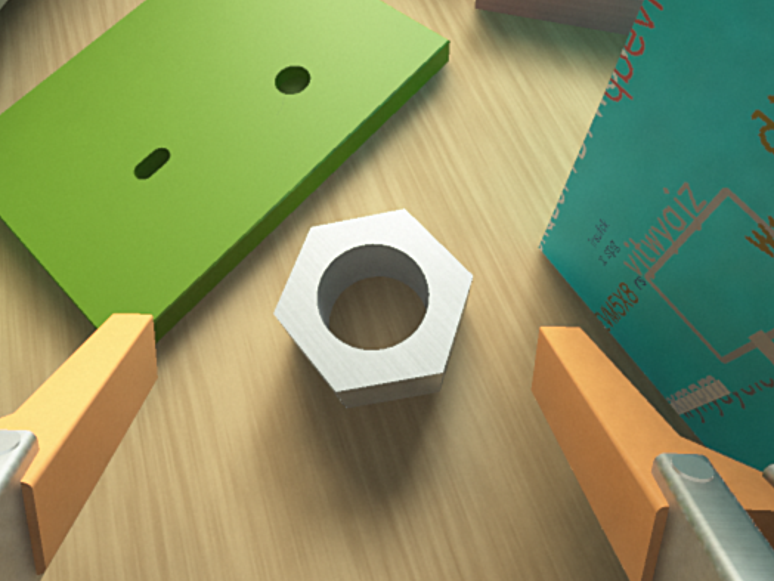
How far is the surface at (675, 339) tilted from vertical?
0°
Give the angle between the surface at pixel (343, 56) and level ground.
0°
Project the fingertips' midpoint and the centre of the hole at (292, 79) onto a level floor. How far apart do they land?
3 in
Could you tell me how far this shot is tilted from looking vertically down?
20°
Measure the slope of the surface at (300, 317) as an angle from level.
0°
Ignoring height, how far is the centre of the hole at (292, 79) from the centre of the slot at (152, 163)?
2 in
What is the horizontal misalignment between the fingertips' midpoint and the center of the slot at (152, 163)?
3 in
